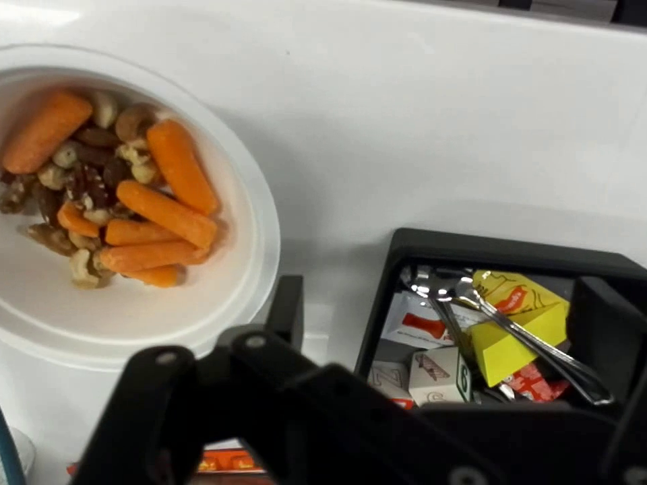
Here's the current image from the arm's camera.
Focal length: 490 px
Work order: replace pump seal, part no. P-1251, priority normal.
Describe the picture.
A black gripper is seen over a white surface with a white bowl of carrots and nuts and a black bin of assorted small items.

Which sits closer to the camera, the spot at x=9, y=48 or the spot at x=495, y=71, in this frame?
the spot at x=9, y=48

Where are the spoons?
The spoons are in the black bin, lying over some packets and other small items.

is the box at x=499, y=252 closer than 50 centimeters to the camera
yep

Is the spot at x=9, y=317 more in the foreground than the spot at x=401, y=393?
yep

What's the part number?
P-1251

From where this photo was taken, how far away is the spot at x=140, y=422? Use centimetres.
9.0 centimeters

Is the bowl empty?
No, it has food in it.

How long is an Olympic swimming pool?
50 metres

